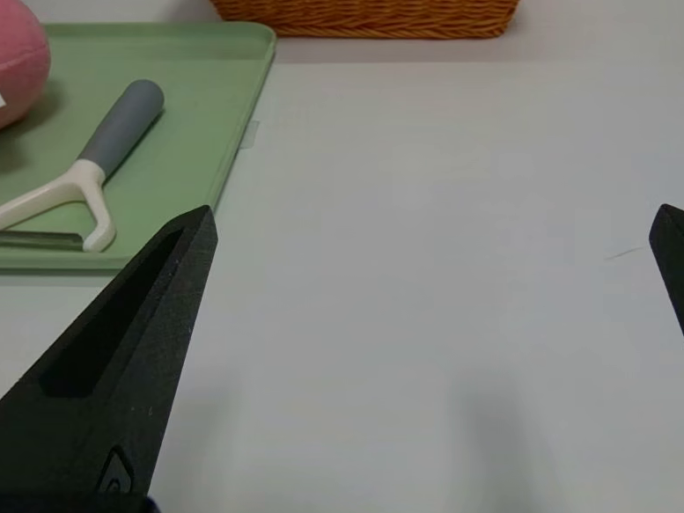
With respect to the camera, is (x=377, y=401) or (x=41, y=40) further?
(x=41, y=40)

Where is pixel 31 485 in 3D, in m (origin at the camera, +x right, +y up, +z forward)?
(-0.033, -0.024, 0.063)

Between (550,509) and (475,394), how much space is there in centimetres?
4.7

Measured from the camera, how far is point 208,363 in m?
0.229

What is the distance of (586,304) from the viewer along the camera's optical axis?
238 mm

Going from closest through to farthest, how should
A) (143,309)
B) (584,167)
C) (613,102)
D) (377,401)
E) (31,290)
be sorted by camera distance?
1. (143,309)
2. (377,401)
3. (31,290)
4. (584,167)
5. (613,102)

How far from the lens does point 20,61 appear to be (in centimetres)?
33.0

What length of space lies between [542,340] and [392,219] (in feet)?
0.321

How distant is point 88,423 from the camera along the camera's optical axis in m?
0.071

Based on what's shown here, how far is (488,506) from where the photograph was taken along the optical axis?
18.1cm

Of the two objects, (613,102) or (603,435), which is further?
(613,102)

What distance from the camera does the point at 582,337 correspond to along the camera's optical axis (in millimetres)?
226

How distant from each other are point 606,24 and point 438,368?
14.73 inches

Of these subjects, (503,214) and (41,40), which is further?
(41,40)

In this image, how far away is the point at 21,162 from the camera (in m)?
0.339

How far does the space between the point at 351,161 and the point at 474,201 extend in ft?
0.249

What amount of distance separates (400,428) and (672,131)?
0.852 ft

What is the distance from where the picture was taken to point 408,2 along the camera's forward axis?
415mm

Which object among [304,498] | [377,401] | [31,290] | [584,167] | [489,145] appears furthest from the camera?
[489,145]

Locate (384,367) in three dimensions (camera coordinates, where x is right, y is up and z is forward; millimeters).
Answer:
(17, -43, 222)

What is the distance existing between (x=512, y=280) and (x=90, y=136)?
26.4 centimetres

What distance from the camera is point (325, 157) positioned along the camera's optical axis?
330 millimetres

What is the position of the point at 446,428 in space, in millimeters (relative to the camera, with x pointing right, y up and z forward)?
(37, -61, 201)
